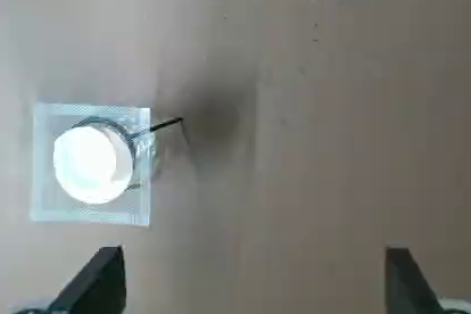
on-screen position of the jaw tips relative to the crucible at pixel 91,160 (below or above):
below
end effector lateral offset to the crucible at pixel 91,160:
left: 18.9 centimeters
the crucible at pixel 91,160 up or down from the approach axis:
down
